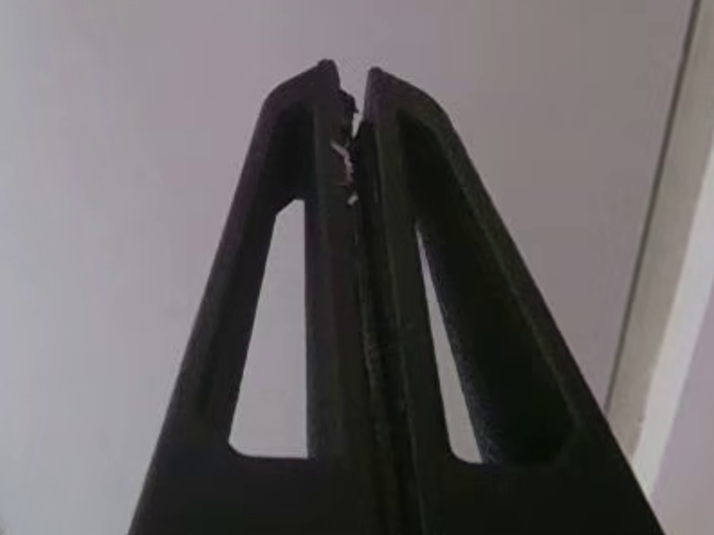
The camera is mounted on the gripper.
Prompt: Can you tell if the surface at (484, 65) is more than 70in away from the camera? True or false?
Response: false

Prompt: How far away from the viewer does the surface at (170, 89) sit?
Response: 68.5cm

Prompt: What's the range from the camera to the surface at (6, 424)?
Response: 87.3cm

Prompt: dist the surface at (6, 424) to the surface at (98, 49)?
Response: 34.2cm

